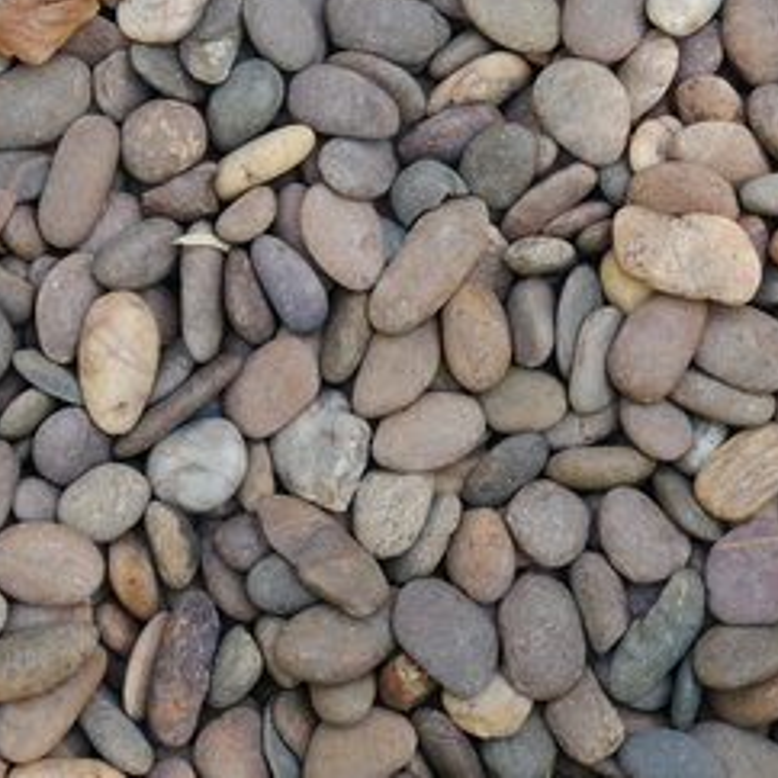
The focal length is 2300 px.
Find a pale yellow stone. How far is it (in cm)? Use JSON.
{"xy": [689, 255], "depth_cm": 77.9}
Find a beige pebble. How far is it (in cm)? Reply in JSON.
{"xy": [117, 361], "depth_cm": 76.7}
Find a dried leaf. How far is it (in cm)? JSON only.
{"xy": [46, 8], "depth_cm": 78.2}
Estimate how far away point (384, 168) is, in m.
0.80
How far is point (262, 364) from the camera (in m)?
0.78
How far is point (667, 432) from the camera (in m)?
0.79
